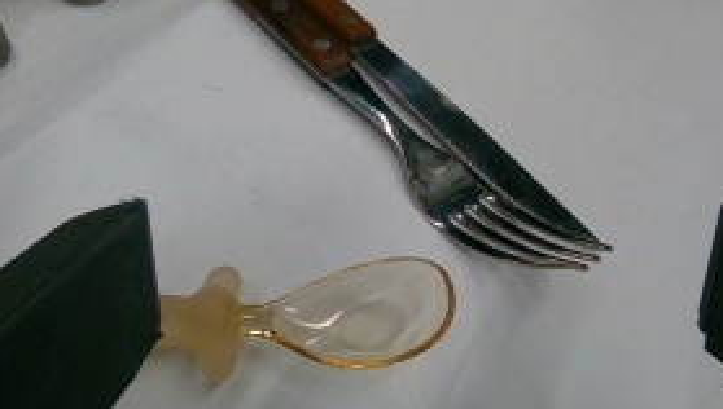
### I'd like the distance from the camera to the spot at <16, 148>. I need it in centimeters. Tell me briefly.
Estimated at 16.7 cm.

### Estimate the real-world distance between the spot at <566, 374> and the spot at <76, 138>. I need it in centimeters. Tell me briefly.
15.5 cm or so.

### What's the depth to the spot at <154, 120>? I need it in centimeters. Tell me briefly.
Roughly 18.0 cm from the viewpoint.

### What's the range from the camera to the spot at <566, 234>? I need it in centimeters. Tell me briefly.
Looks like 16.5 cm.

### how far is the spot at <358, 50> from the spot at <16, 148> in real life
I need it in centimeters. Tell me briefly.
About 11.2 cm apart.

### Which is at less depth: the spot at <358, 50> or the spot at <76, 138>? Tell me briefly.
the spot at <76, 138>

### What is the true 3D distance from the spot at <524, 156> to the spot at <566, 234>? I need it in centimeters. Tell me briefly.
~3.4 cm

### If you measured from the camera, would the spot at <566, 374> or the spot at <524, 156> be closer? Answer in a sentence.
It looks like the spot at <566, 374> is nearer.

